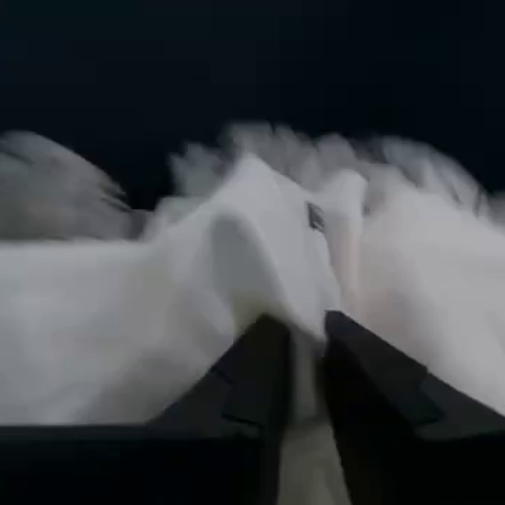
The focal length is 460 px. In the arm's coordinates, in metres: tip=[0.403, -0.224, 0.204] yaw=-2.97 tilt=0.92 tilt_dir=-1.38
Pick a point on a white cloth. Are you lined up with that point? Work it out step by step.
White cloth: pixel (36, 333)
Going straight down, the gripper lands at: (303, 328)
Gap right in the picture ≈ -0.066 m
Gap up in the picture ≈ 0.000 m
Picture right, in the arm's axes = (cos(yaw), sin(yaw)) = (cos(-2.97), sin(-2.97)) = (-0.985, -0.171)
Picture up, in the arm's axes = (-sin(yaw), cos(yaw)) = (0.171, -0.985)
Move = gap right * picture right + gap up * picture up = -0.066 * (-0.985, -0.171) + 0.000 * (0.171, -0.985) = (0.065, 0.011) m
Target = tip + move = (0.403, -0.224) + (0.065, 0.011) = (0.468, -0.213) m
Length of the move = sqrt(0.065^2 + 0.011^2) = 0.066 m
Lined up (within 0.02 m)? 0.066 >= 0.02, so no
